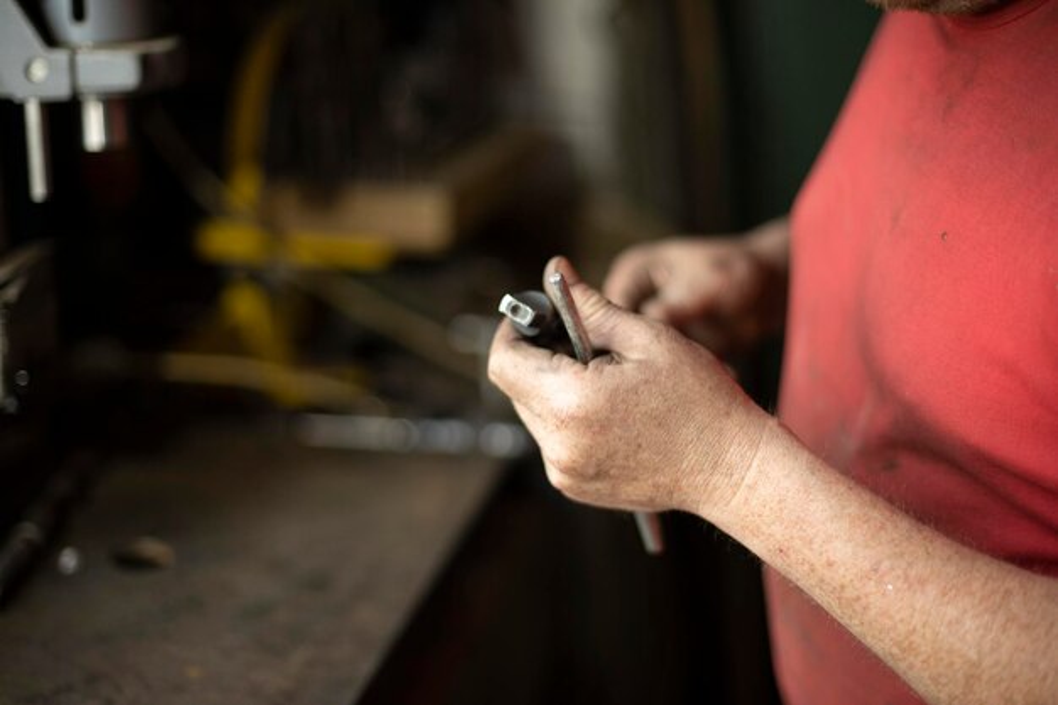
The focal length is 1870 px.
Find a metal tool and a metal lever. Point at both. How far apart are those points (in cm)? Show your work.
Metal tool: pixel (585, 357), depth ≈ 115.7 cm
Metal lever: pixel (36, 151), depth ≈ 134.1 cm
Difference in the image plane ≈ 41.6 cm
Depth difference = 134.1 − 115.7 = 18.4 cm
Total distance = √(difference in the image plane² + depth difference²) = √(41.6² + 18.4²) = 45.5 cm
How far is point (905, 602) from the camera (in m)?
1.093
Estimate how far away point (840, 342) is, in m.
1.342
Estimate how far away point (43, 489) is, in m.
1.539
